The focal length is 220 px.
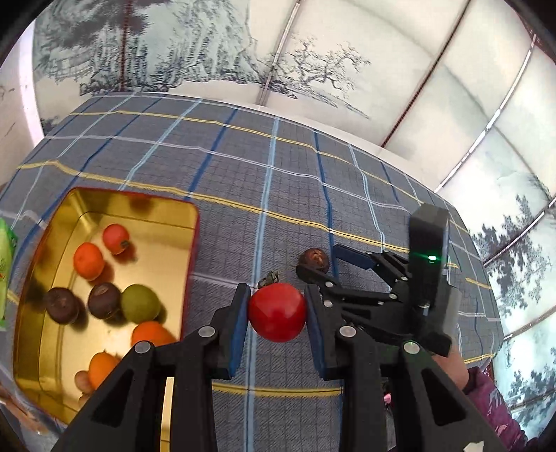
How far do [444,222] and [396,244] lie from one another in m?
0.256

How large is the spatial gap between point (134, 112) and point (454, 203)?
4.596 feet

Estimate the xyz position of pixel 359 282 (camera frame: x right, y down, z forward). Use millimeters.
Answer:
(111, 76, 275)

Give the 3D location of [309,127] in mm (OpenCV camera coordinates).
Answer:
(84, -261, 532)

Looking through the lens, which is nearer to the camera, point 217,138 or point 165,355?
point 165,355

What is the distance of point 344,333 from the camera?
0.071 m

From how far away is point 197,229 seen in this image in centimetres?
19.8

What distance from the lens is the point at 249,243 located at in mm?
261

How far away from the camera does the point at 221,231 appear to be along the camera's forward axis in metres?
0.257

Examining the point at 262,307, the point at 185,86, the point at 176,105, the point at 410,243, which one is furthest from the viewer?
the point at 185,86

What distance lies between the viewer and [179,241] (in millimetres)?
230

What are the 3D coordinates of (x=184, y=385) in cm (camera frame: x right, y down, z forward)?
(-2.7, 4.6, 4.6)

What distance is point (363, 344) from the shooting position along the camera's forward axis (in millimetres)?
64

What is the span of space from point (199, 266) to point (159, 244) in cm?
5.5

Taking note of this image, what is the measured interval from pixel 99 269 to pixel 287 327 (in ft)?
0.644

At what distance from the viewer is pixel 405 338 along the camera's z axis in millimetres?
128

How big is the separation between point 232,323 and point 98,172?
33.3 centimetres

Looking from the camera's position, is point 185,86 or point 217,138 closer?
point 217,138

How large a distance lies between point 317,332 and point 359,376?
0.029 m

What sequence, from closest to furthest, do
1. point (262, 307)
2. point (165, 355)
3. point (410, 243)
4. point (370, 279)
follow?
point (165, 355)
point (262, 307)
point (410, 243)
point (370, 279)

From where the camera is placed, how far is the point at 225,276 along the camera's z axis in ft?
0.739

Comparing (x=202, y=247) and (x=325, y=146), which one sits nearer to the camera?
(x=202, y=247)

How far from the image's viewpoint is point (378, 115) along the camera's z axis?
662mm
